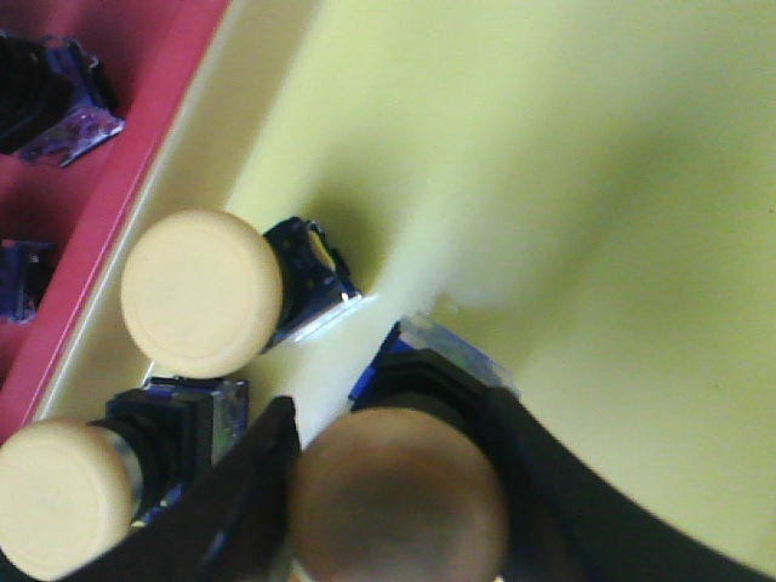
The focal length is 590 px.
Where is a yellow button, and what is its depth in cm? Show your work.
Position in the image: (203, 281)
Opposite edges: (201, 210), (201, 377)
Span in the image = 377 − 210 = 167 px
Real span ≈ 3.7 cm
Distance from the camera = focal length × real span / span in the image = 590 × 3.7 / 167 = 13.1 cm
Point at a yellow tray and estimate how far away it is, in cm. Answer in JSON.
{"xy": [546, 175], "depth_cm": 18.9}
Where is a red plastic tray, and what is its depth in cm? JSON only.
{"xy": [149, 43], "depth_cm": 22.0}
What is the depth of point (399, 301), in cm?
19.7
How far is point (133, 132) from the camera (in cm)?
19.3
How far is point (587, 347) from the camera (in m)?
0.18
